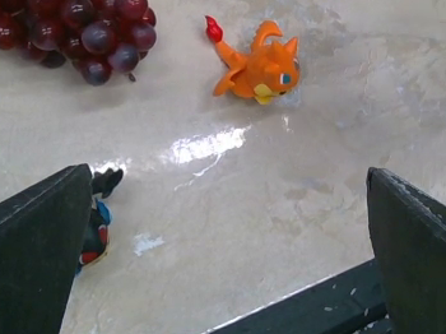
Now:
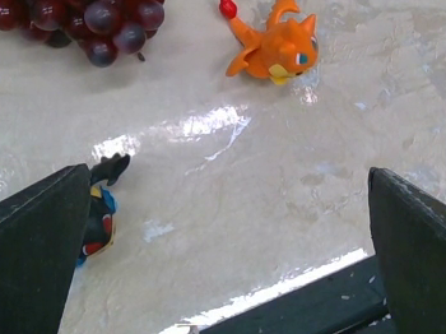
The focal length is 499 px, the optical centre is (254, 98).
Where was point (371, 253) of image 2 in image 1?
[353, 263]
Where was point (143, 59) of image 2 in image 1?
[134, 79]
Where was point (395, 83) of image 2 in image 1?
[371, 103]
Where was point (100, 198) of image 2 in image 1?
[95, 209]
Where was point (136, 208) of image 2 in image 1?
[128, 222]
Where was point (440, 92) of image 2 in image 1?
[413, 112]
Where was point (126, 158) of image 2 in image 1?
[119, 173]
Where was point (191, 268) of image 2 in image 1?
[181, 280]
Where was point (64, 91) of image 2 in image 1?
[57, 109]
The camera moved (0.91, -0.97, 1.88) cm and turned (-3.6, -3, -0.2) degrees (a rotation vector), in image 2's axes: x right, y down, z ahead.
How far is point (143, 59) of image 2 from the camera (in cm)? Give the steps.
Same point in image 1: (134, 79)
Lens distortion: small
With the camera's turn undone = (134, 79) rotated by (3.6, 3, 0.2) degrees = (161, 47)
Shift in x = 161 - 143 = 18 px
Pixels from centre = 161 - 254 = -93 px
Depth = (focal length × move right - pixels from centre × move ahead) / shift = (499 × 0.91 - (-93) × 1.88) / 18 = (454.09 - (-174.84)) / 18 = 628.93 / 18 = 34.9 cm
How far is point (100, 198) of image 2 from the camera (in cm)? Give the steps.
Same point in image 1: (95, 209)
Lens distortion: small
With the camera's turn undone = (95, 209) rotated by (3.6, 3, 0.2) degrees = (125, 175)
Shift in x = 125 - 100 = 25 px
Pixels from centre = 125 - 254 = -129 px
Depth = (focal length × move right - pixels from centre × move ahead) / shift = (499 × 0.91 - (-129) × 1.88) / 25 = (454.09 - (-242.52)) / 25 = 696.61 / 25 = 27.9 cm
